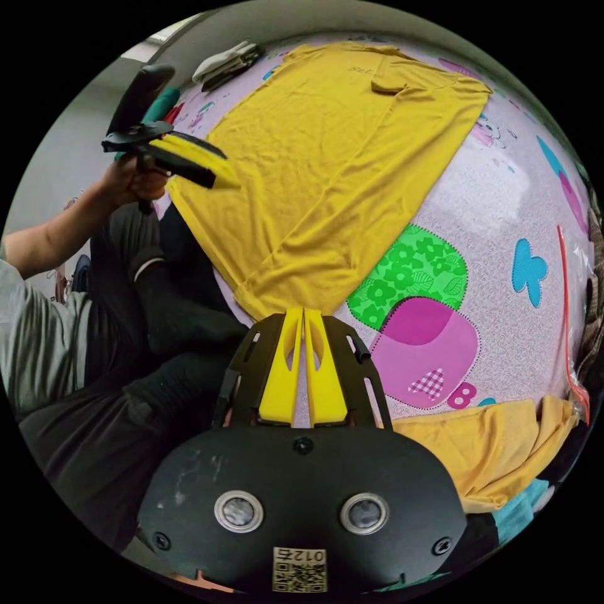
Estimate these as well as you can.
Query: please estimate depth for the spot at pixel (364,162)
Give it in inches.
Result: It's about 8.0in away.
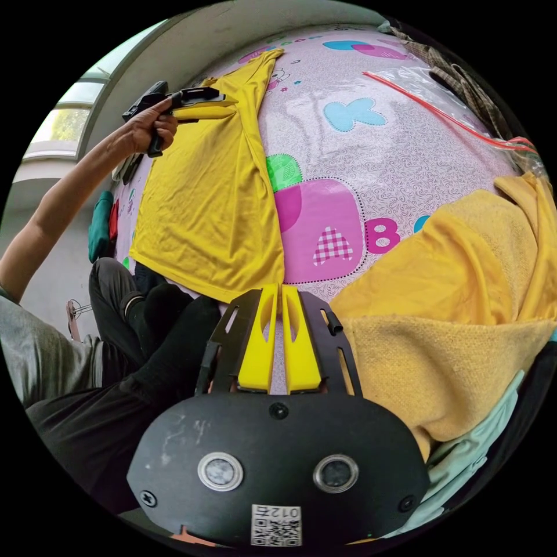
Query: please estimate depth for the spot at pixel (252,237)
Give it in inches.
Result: It's about 10.3in away.
